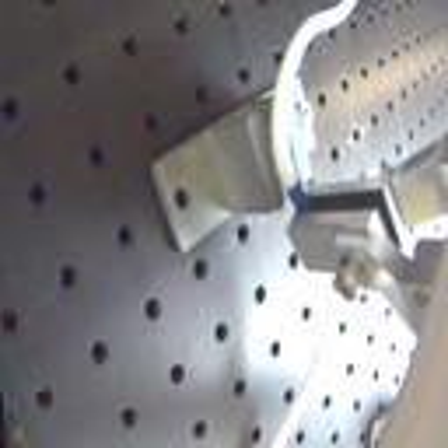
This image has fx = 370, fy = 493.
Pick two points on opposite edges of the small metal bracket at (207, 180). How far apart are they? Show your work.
True span ≈ 4.5 cm
Edges: (161, 202), (272, 150)
Span in pixels = √((272 - 161)² + (202 - 150)²) = 123 px
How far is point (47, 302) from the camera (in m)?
0.119
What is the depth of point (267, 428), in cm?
18.2
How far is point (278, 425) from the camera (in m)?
0.186
